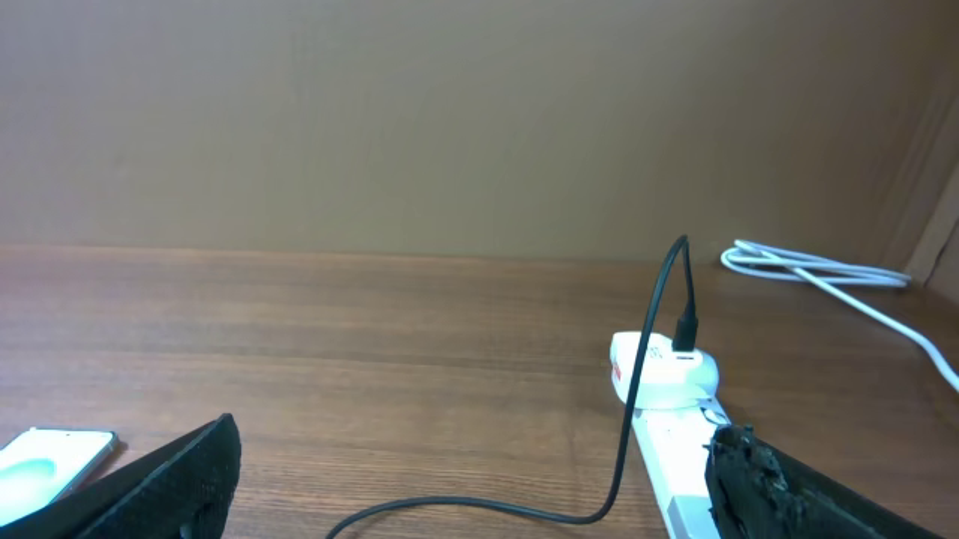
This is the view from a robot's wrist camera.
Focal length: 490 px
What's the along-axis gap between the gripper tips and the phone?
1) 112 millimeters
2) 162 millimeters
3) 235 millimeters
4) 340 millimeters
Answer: 2
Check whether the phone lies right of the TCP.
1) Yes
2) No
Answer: 2
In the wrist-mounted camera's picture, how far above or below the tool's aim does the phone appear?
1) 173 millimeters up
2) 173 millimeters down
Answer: 2
